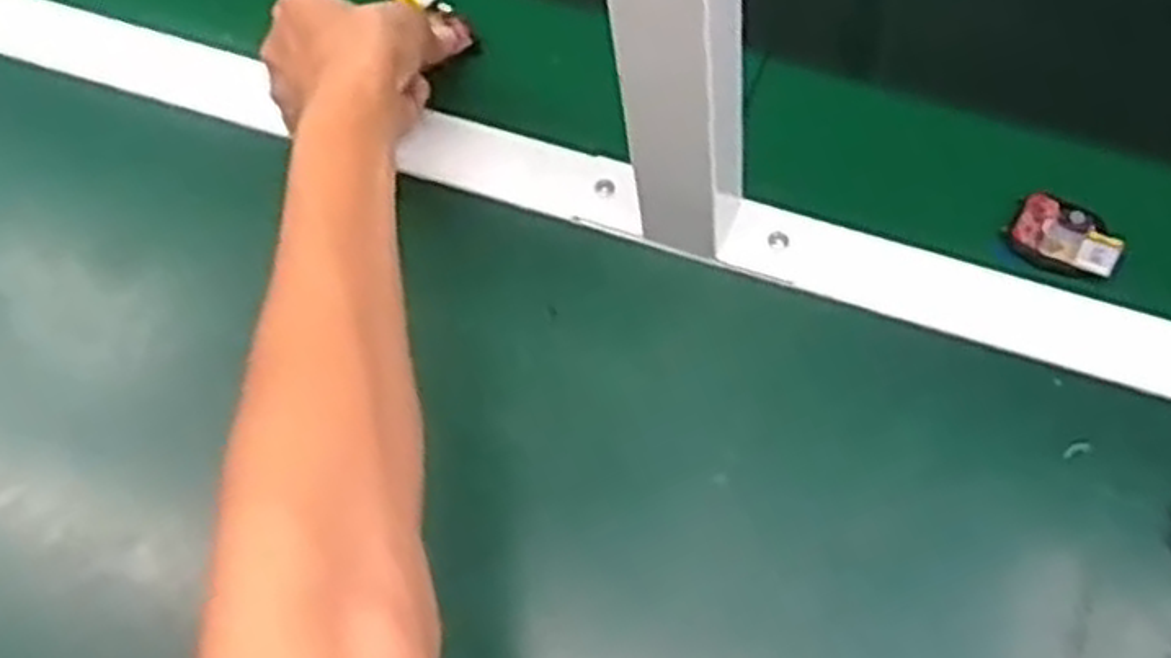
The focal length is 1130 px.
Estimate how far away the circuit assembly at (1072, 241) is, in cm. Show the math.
Edges: (1012, 218), (1118, 266)
Physical size ≈ 5.9 cm
Apparent size = √((1118 − 1012)² + (266 − 218)²) = 116 px
Depth = focal length × physical size / apparent size = 1130 × 5.9 / 116 = 57.5 cm
